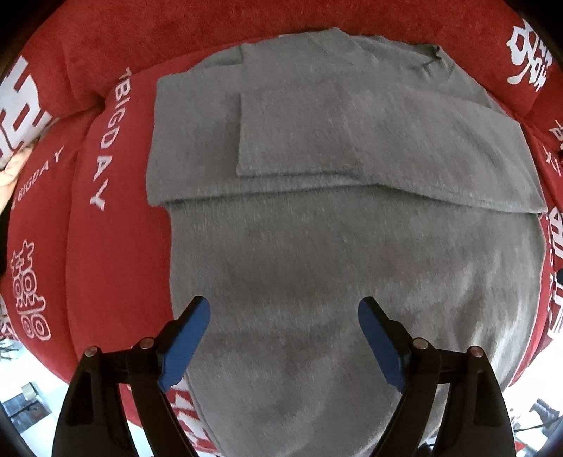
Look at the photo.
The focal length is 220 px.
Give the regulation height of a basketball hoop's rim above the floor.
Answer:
10 feet (about 3.05 m)
Not the pixel distance, the real one: how far is the grey knit sweater at 317,211 from the surface at 419,293? Answer in a sentence.
Answer:
Between the grey knit sweater at 317,211 and the surface at 419,293, the distance is 91 mm.
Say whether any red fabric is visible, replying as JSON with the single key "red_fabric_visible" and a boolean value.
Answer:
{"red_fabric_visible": true}
In this image, which is closer: the surface at 336,111 or the surface at 266,343? Answer in a sentence.
Answer:
In this photo, of the surface at 336,111 and the surface at 266,343, the one closer to the camera is the surface at 266,343.
Report the depth value at the grey knit sweater at 317,211. Answer in a sentence.
Answer:
Relative to the camera, the grey knit sweater at 317,211 sits at a depth of 137 mm.
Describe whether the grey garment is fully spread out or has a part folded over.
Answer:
The grey garment has a part folded over across its upper section.
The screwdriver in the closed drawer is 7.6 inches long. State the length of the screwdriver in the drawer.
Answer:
7.6 inches
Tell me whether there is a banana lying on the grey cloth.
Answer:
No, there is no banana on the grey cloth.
